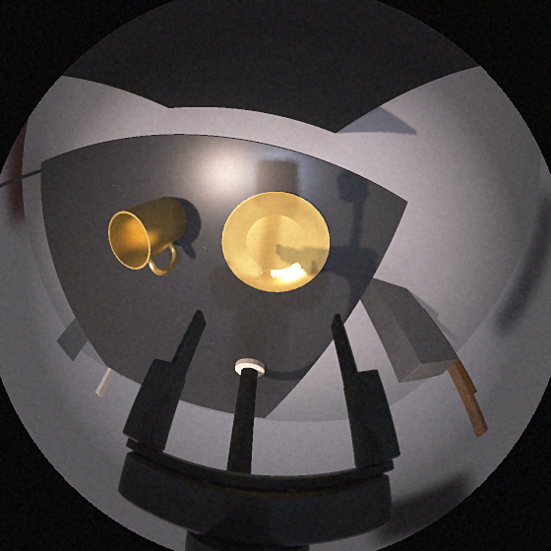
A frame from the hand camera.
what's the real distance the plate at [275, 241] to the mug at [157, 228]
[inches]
7.4
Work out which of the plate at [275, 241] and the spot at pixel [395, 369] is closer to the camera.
plate at [275, 241]
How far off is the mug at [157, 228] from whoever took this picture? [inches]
8.1
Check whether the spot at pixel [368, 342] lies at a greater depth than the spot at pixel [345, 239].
yes
